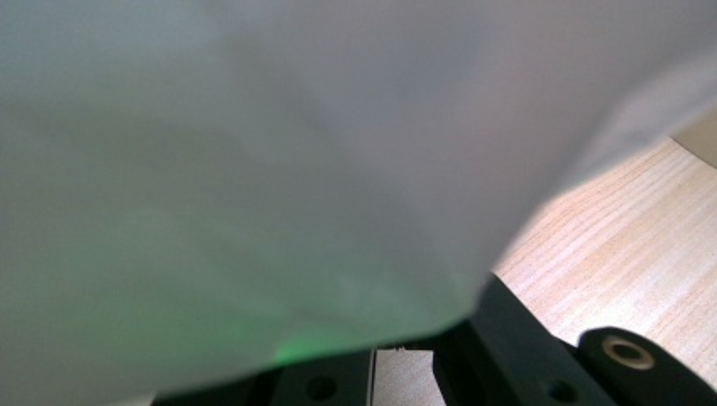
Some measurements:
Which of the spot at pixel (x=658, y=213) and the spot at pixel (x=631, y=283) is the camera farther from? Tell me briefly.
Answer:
The spot at pixel (x=658, y=213), by depth.
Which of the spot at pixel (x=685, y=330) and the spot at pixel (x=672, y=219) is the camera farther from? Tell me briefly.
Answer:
The spot at pixel (x=672, y=219), by depth.
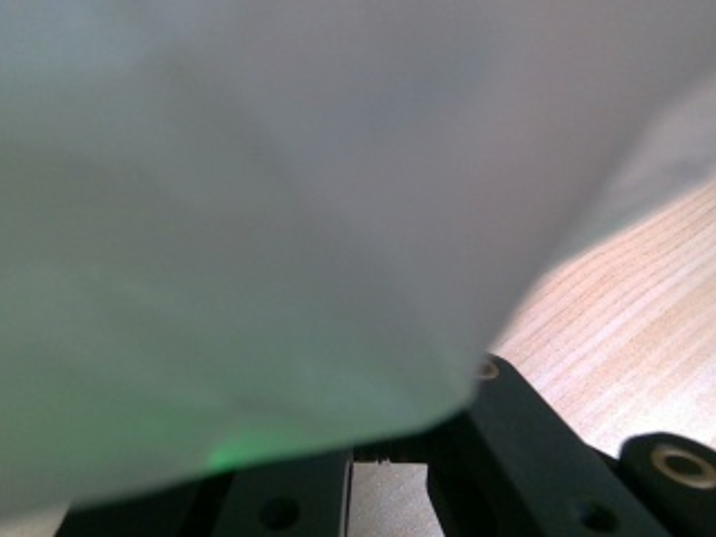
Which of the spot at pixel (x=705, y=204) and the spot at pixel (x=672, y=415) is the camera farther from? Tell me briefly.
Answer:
The spot at pixel (x=705, y=204), by depth.
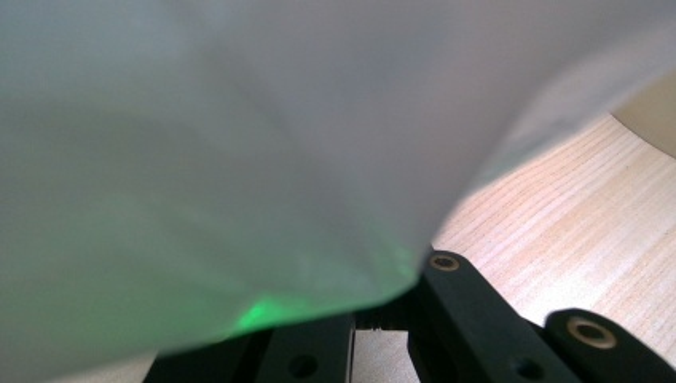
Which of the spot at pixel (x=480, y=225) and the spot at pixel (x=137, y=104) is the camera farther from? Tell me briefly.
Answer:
The spot at pixel (x=480, y=225), by depth.
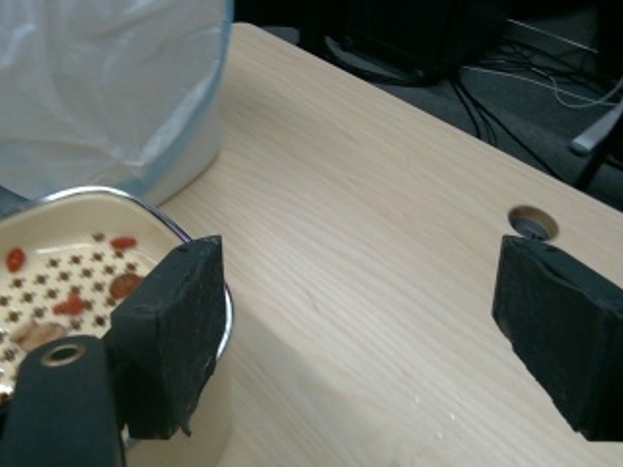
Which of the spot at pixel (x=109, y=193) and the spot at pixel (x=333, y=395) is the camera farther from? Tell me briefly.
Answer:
The spot at pixel (x=333, y=395), by depth.
